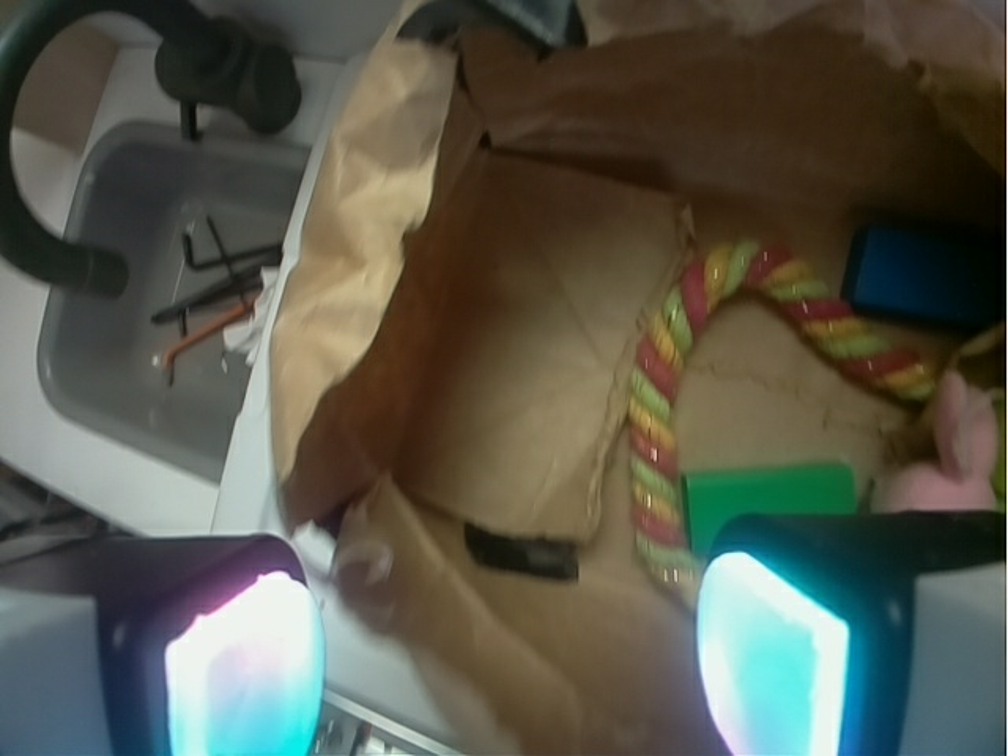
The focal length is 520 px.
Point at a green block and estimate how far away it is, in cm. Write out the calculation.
Position in the image: (804, 489)
Edges: (686, 516), (856, 495)
Size in pixels = √((856 − 686)² + (516 − 495)²) = 171 px
Physical size ≈ 6.5 cm
Distance = focal length × physical size / size in pixels = 520 × 6.5 / 171 = 19.8 cm
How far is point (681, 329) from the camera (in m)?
0.194
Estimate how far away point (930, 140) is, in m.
0.159
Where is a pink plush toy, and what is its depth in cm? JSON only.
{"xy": [953, 481], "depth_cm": 15.2}
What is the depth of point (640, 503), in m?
0.205
